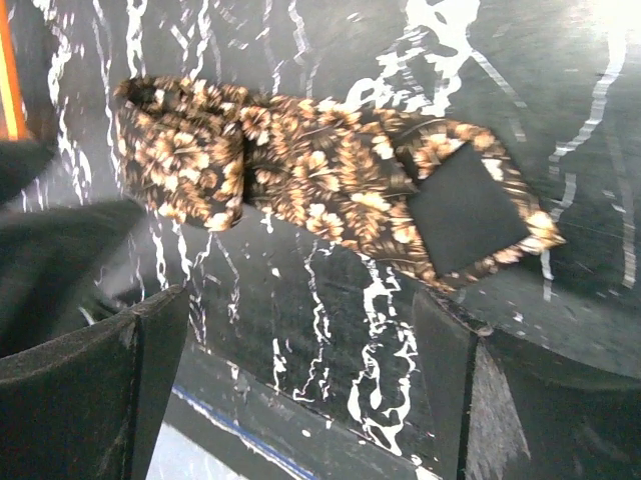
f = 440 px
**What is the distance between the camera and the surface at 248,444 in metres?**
0.363

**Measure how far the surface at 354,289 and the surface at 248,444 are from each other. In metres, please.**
0.202

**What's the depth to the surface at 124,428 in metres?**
0.100

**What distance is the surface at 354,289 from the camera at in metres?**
0.246

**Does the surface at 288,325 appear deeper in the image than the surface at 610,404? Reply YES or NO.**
YES.

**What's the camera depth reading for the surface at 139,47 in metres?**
0.298

